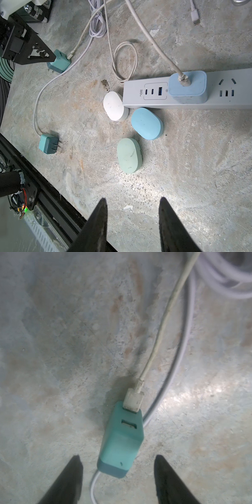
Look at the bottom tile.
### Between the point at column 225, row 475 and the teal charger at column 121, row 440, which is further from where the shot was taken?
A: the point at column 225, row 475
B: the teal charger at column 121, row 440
A

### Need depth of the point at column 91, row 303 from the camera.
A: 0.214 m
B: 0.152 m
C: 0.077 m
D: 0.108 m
D

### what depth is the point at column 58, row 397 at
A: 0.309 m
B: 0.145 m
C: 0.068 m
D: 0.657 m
B

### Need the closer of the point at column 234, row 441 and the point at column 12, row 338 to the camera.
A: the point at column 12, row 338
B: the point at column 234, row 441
A

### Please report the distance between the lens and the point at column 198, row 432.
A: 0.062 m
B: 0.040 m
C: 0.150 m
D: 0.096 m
C

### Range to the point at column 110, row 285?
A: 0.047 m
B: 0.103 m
B

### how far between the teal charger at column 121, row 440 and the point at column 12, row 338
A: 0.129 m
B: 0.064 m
A

